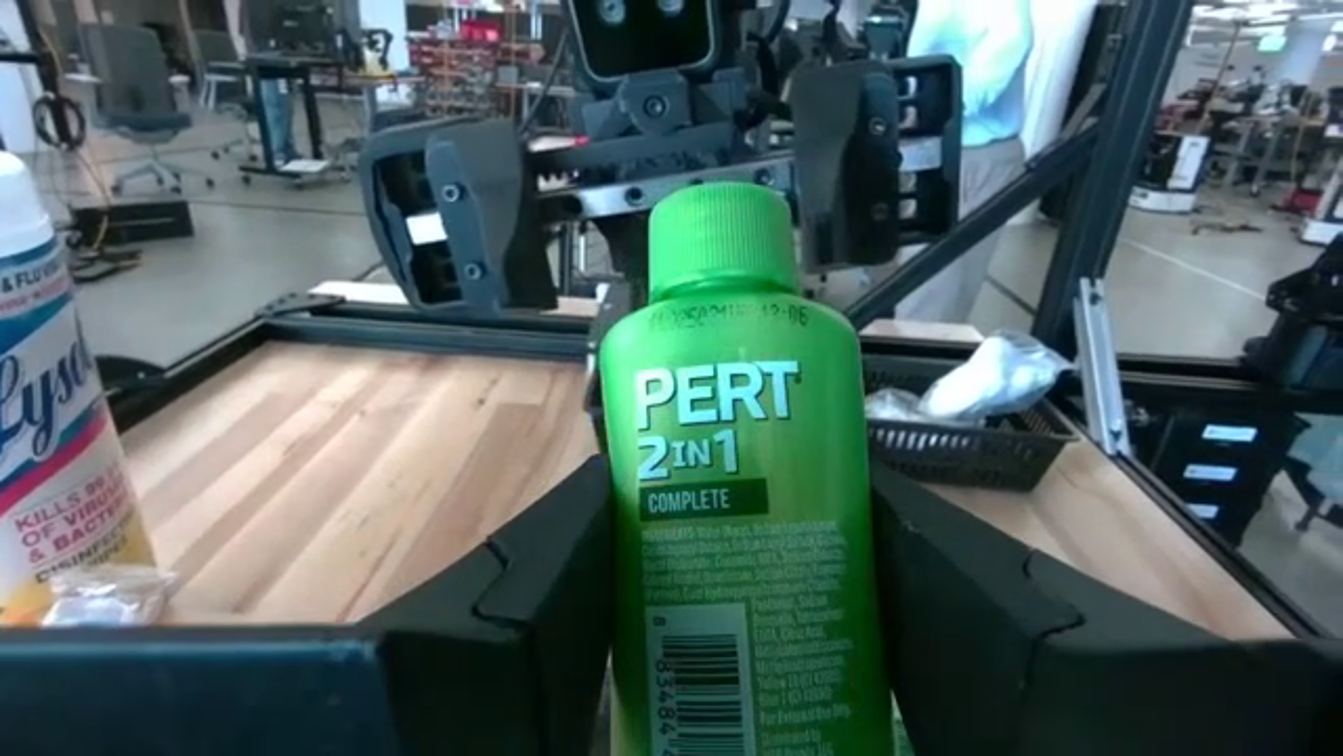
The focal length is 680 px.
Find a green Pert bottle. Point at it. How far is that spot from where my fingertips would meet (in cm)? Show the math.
Where the fingertips would meet: pixel (738, 502), depth ≈ 11.0 cm
Green Pert bottle: pixel (748, 639), depth ≈ 8.4 cm
Ahead = object depth - fingertip depth = 8.4 - 11.0 = -2.6 cm
Right of the fingertips ≈ -0.1 cm
Down from the fingertips ≈ 1.3 cm
Straight-line distance = √(ahead² + right² + down²) = √((-2.6)² + (-0.1)² + 1.3²) = 2.9 cm
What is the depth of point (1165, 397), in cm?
61.7
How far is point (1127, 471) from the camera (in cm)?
50.6
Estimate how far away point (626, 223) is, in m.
0.23
